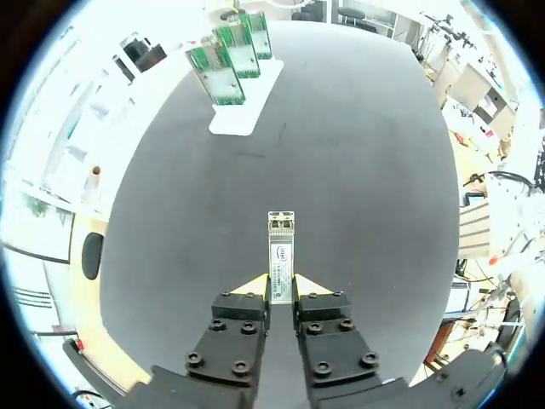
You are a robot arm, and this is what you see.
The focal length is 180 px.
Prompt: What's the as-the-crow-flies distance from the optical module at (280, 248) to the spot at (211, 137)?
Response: The distance is about 25.8 centimeters.

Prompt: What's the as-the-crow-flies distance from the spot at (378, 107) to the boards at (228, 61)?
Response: The distance is about 26.5 centimeters.

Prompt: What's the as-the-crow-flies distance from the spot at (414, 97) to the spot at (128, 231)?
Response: The distance is about 66.7 centimeters.

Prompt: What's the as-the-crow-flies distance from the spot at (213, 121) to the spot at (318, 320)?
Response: The distance is about 33.0 centimeters.

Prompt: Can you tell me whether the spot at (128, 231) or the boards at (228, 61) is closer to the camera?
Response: Going with the boards at (228, 61).

